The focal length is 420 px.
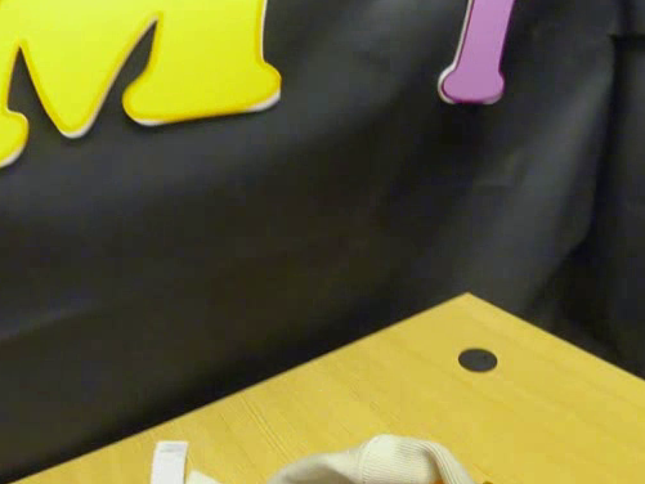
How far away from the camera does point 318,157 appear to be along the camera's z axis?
0.437 metres

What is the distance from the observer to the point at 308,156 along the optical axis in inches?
17.03

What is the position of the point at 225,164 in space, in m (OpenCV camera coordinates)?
(-0.100, -0.089, 0.400)

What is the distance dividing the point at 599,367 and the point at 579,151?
45.1 centimetres

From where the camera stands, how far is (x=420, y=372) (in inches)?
18.23

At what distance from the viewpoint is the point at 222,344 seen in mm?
455

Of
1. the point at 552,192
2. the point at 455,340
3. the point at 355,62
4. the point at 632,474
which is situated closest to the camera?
the point at 632,474

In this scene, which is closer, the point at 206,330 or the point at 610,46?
the point at 206,330

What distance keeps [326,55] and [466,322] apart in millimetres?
451

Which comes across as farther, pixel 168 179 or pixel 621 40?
pixel 621 40

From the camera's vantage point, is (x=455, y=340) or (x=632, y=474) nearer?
(x=632, y=474)

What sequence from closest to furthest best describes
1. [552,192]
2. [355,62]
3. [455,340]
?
1. [355,62]
2. [455,340]
3. [552,192]

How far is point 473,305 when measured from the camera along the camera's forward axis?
23.92 inches

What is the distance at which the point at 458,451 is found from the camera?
333 mm

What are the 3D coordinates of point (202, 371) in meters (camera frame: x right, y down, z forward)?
(-0.149, 0.158, 0.449)

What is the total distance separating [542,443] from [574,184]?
54.2 cm

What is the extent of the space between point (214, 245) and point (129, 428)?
26.2cm

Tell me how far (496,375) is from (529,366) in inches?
2.10

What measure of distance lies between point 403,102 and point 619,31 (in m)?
0.522

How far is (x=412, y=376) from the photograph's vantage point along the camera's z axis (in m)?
0.457

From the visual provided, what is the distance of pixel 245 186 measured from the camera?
1.366ft

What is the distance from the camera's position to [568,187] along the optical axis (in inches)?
25.23

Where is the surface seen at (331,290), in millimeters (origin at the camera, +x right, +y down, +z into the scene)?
(11, 67, 505)
